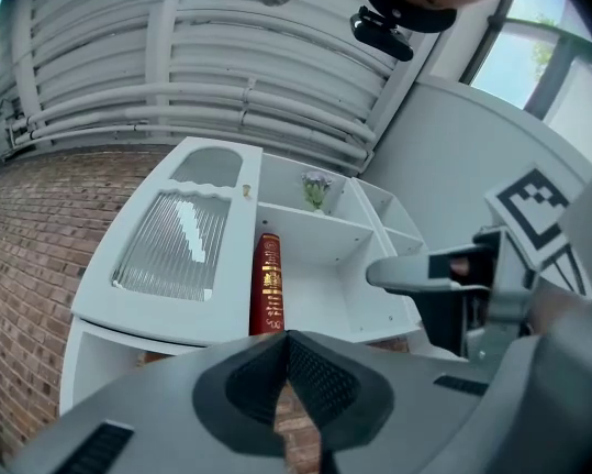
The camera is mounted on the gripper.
how far apart the surface at column 401, row 201 and the book located at column 268, row 286
[inches] 47.3 inches.
how far the surface at column 296, row 384 from the surface at column 292, row 264
[inches] 20.4 inches.
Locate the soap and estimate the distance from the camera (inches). I don't see the soap anywhere in the frame.
